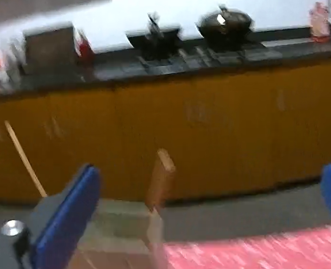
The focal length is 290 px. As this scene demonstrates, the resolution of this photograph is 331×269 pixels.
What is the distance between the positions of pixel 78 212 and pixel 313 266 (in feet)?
1.21

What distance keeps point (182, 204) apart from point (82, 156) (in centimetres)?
60.6

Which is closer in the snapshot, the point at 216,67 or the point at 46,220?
the point at 46,220

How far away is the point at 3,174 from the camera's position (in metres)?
1.65

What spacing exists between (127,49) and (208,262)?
167.3 centimetres

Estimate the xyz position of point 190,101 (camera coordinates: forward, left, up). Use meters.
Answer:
(1.382, -0.119, 0.156)

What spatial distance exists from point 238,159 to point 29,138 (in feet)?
3.75

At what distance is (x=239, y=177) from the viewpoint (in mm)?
1518

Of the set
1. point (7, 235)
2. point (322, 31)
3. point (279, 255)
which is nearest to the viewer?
point (7, 235)

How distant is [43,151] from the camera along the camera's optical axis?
1553mm

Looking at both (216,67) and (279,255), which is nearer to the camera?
(279,255)

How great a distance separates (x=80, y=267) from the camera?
298 millimetres

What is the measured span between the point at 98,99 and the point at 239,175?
81.8cm

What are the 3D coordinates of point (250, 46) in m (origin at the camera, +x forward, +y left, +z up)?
(1.632, -0.500, 0.515)

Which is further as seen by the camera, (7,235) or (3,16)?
(3,16)

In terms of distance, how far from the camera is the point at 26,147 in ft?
5.11

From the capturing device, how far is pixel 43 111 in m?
1.47

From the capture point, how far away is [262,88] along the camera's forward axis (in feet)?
4.37

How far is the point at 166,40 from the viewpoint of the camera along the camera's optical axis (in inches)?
58.99

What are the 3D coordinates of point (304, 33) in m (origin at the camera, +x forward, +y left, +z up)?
(1.715, -0.920, 0.656)

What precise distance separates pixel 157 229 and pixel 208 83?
1.13m

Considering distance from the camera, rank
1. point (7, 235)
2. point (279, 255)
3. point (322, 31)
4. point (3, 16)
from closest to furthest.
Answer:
1. point (7, 235)
2. point (279, 255)
3. point (322, 31)
4. point (3, 16)

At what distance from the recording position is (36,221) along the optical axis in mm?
93
